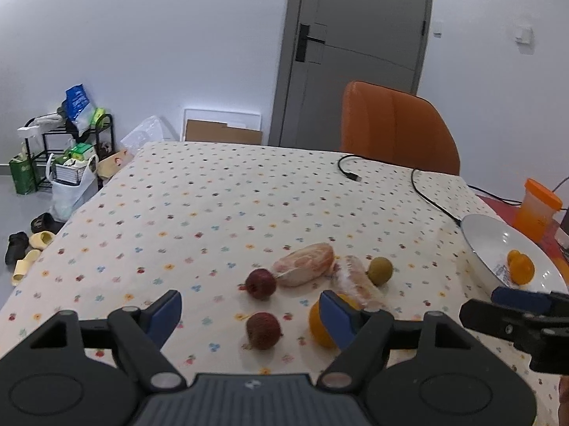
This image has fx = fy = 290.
To stop the dark red round fruit at [262, 326] from being pushed sideways into the green fruit at [380, 269], which side of the dark red round fruit at [262, 326] should a stopper go on, right or left, as the camera sees it? Answer in JSON.
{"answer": "right"}
If this photo were flipped horizontally, left to right, would the dark red round fruit at [262, 326] be on the right or left side of the green fruit at [380, 269]? Answer in JSON.
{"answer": "right"}
